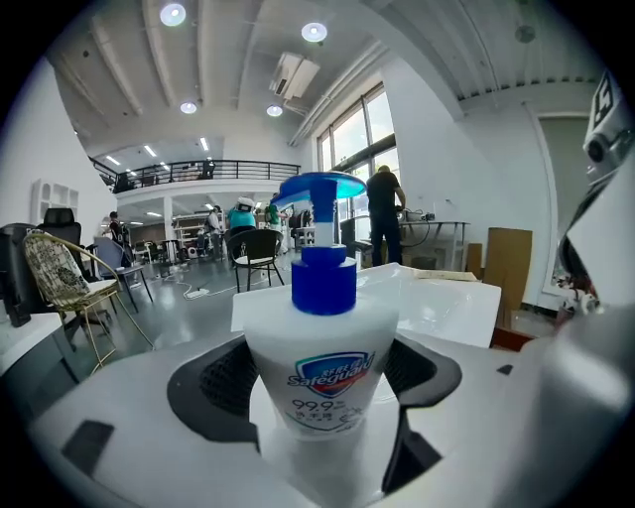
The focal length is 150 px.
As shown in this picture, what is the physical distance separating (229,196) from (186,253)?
2.676 meters

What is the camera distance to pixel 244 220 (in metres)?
2.525

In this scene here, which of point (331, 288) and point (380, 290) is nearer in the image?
point (331, 288)

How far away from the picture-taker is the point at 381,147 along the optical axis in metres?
2.719

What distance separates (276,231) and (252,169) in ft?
17.453

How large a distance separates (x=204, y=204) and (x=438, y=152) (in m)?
7.712

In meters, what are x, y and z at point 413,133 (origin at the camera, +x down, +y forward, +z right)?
(-2.137, 1.916, 1.634)

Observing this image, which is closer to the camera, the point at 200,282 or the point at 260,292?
the point at 260,292

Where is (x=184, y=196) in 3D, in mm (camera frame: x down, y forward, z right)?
(-2117, 4077, -4829)

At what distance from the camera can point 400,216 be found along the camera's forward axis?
6.344 ft

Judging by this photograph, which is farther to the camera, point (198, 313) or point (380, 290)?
point (198, 313)

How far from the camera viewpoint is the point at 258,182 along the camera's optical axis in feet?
16.422

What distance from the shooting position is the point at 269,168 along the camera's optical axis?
5.132 metres

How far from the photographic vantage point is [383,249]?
2.229 m

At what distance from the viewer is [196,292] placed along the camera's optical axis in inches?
56.92

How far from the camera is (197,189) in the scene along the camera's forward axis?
4.097 m

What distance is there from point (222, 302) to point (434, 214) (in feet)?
8.367
